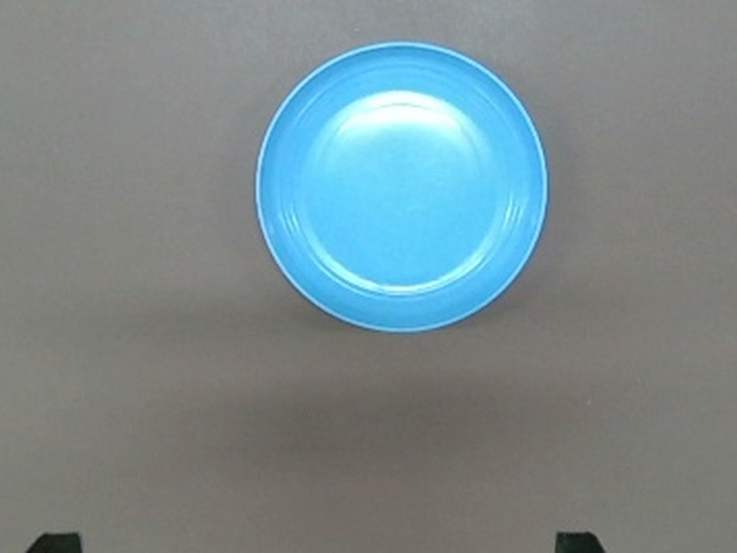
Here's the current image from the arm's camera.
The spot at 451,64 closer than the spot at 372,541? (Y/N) Y
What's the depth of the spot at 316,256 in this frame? The camera is separated from the spot at 316,256 by 56.5 centimetres.
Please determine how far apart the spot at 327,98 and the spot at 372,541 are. Straight-line distance, the spot at 327,98 to the spot at 372,541: 33.3 centimetres.
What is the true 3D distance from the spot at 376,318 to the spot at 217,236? The distance separating the spot at 376,318 and the spot at 217,236 is roughly 12.8 centimetres.
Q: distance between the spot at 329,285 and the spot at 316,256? The distance separating the spot at 329,285 and the spot at 316,256 is roughly 2.2 centimetres.
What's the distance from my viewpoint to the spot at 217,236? The spot at 217,236 has a depth from the camera of 57.3 centimetres.
